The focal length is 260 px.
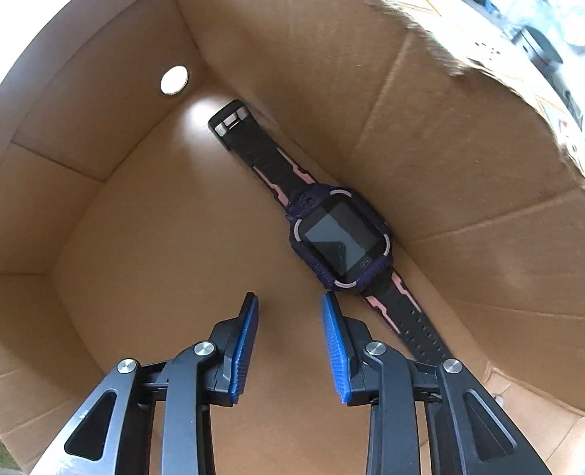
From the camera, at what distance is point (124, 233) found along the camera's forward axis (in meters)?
0.135

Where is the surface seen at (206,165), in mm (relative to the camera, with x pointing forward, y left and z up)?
(139, 50, 42)

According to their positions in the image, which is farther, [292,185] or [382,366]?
[292,185]

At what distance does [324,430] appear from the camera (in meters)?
0.123

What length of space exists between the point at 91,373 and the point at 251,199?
157 mm

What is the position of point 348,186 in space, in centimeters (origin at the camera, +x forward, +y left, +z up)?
(13.1, -3.0, 2.7)

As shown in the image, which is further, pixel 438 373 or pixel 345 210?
pixel 345 210

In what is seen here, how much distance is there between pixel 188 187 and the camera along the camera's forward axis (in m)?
0.138

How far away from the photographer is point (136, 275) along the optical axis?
13.3 cm

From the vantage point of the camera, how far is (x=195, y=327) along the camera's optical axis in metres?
0.129

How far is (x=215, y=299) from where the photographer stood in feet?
0.430

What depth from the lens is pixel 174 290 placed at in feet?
0.432

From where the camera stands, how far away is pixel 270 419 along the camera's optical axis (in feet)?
0.407

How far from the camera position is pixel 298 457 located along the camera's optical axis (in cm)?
12.1

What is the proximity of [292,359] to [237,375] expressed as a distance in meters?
0.066

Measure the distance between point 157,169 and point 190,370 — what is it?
0.123m

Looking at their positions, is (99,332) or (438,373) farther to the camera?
(99,332)

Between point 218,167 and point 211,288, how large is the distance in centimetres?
6.8

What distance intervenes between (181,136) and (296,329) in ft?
0.439

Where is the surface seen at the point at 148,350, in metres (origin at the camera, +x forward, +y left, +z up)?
(0.127, 0.088, -0.069)

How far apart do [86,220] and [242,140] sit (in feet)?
0.407
